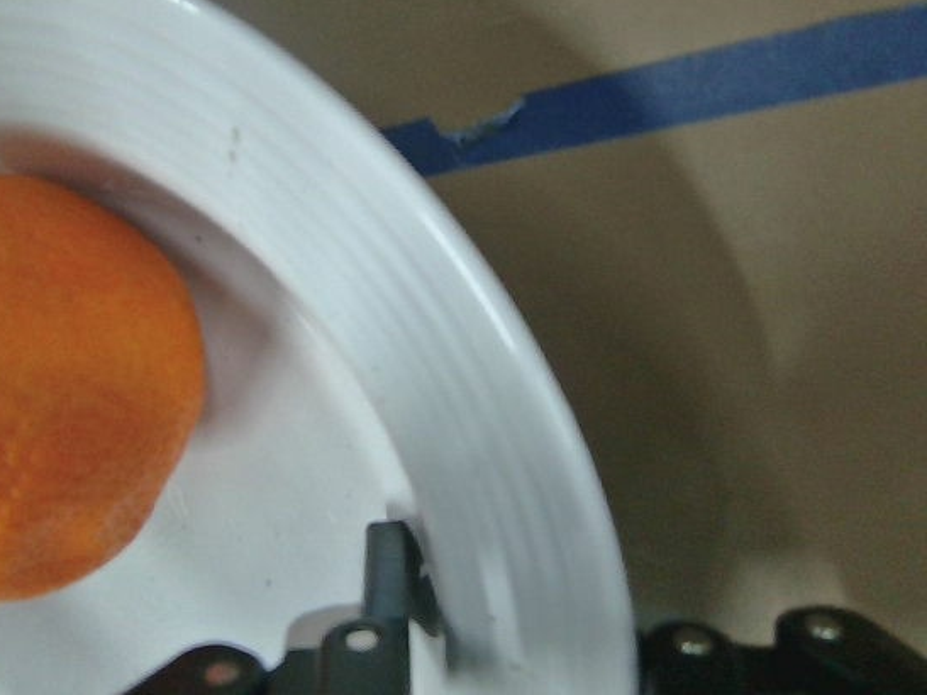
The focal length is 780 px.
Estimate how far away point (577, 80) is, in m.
0.12
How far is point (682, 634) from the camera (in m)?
0.11
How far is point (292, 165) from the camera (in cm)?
10.9
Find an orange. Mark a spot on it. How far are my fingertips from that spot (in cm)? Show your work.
Where the fingertips would meet: at (448, 577), depth ≈ 16.0 cm
Orange: at (24, 346), depth ≈ 12.1 cm
Ahead = object depth - fingertip depth = 12.1 - 16.0 = -3.9 cm
Right of the fingertips ≈ -6.8 cm
Down from the fingertips ≈ -5.0 cm
Total distance = sqrt(ahead^2 + right^2 + down^2) = sqrt((-3.9)^2 + (-6.8)^2 + (-5.0)^2) = 9.3 cm
